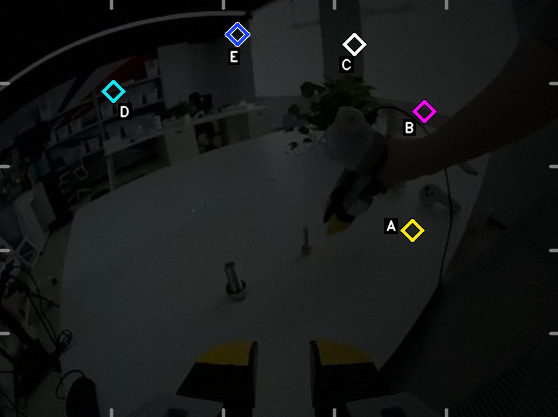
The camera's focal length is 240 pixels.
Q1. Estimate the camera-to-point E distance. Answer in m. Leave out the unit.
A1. 3.97

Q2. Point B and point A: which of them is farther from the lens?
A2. point B

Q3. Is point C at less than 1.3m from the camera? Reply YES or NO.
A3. NO

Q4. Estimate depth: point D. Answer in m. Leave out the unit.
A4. 3.94

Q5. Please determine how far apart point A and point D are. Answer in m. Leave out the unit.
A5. 5.97

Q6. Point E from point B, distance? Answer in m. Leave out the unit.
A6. 4.04

